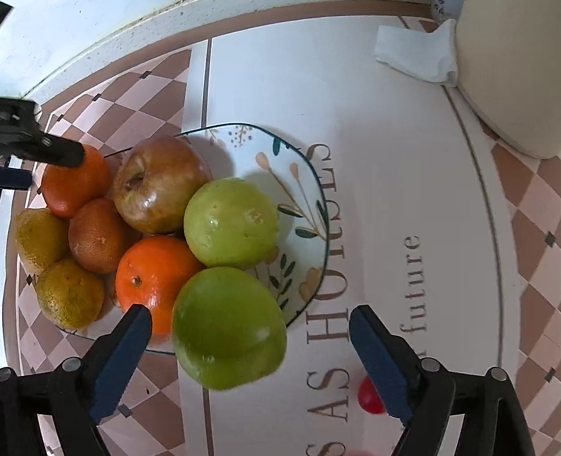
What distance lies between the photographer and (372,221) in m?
0.182

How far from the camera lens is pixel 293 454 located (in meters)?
0.148

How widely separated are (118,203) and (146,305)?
0.219 feet

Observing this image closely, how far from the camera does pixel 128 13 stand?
0.735 feet

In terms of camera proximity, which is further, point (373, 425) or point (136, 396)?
point (136, 396)

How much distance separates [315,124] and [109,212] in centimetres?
16.8

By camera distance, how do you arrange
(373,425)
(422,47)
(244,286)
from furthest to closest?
(422,47), (373,425), (244,286)

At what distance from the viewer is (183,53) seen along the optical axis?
0.847 feet

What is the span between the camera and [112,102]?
0.261m

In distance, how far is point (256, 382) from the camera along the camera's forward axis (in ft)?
0.547

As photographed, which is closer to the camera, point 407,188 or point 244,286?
point 244,286

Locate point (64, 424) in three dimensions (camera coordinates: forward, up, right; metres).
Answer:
(0.037, -0.049, -0.051)

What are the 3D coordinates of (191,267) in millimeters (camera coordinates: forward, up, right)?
(146, -22, -50)

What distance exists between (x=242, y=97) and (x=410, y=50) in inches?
6.77

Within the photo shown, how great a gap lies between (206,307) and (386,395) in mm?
81

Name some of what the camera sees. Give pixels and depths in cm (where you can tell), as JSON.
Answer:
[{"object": "red-brown apple", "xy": [159, 183], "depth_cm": 14.2}, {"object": "orange", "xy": [75, 185], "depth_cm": 16.0}, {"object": "patterned plate", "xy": [296, 180], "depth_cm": 17.3}, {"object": "cream container", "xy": [530, 35]}, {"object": "green apple", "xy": [229, 326], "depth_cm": 10.7}, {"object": "white tissue", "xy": [415, 52], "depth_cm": 19.7}]

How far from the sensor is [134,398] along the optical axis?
0.571 ft

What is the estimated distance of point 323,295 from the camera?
6.89 inches
